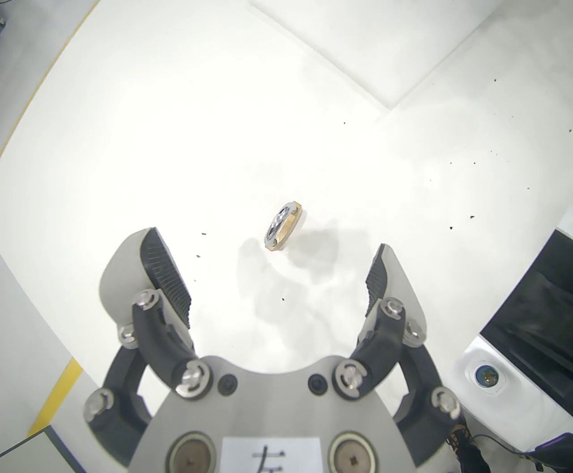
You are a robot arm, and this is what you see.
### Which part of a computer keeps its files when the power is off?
The storage drive

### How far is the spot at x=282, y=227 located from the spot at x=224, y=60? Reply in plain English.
Measured in 3D, the distance from the spot at x=282, y=227 to the spot at x=224, y=60 is 19.9cm.

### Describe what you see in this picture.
An open two-jawed gripper is held over a white surface with a small gold and silver object on it and a few dark specks scattered around.

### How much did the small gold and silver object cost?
I can't tell its price from the photo.

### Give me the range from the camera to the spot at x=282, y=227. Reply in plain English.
Measured from the camera, the spot at x=282, y=227 is 15.7cm away.

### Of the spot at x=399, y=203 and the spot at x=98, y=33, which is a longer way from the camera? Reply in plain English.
Of the spot at x=399, y=203 and the spot at x=98, y=33, the one farther from the camera is the spot at x=98, y=33.

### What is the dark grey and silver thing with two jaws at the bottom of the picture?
A robotic gripper

